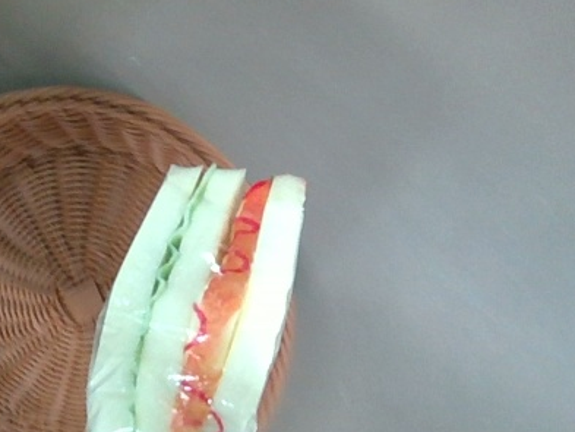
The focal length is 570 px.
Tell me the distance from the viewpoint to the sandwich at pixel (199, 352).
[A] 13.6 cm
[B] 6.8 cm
A
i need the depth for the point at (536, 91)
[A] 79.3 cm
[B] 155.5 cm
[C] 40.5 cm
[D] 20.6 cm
C
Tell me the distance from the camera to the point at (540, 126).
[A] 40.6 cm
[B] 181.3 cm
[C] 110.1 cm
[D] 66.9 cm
A
